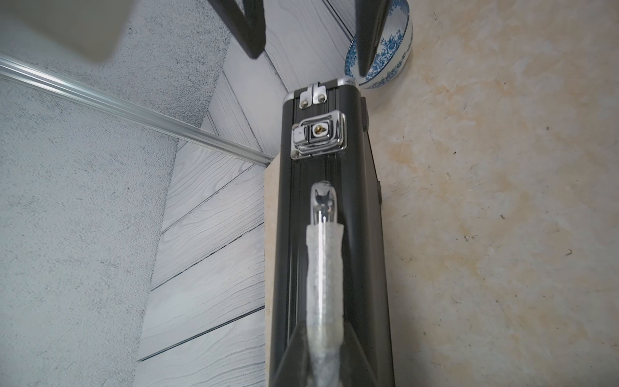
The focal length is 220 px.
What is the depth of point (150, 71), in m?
0.479
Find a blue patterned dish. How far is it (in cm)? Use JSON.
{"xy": [396, 39], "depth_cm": 29.9}
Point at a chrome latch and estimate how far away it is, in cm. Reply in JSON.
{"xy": [319, 134], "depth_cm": 14.4}
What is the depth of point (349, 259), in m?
0.118
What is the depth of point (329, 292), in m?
0.083
